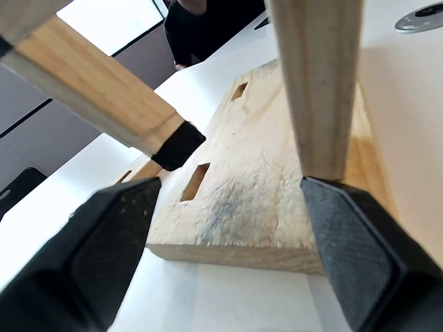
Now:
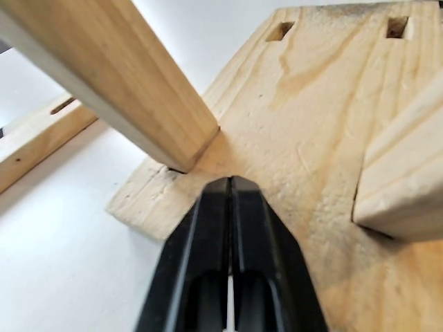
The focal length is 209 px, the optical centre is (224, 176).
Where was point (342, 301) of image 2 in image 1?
moved
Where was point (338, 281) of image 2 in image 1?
moved
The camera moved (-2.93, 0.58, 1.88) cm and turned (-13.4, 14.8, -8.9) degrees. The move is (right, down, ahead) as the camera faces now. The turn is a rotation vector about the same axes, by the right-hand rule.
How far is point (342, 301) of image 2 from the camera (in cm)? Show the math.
Same point in image 1: it moved, so can't triangulate
Depth ≈ 7.0 cm
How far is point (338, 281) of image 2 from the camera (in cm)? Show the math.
Same point in image 1: it moved, so can't triangulate
Depth ≈ 7.3 cm
